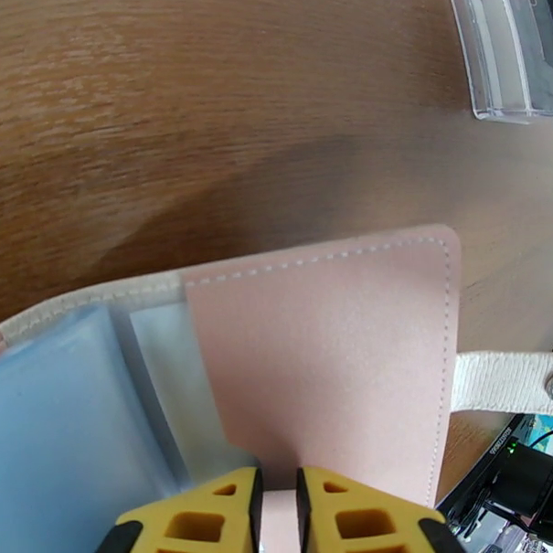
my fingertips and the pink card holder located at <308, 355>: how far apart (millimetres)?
37 millimetres from the fingertips.

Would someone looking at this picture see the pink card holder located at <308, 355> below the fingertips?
No.

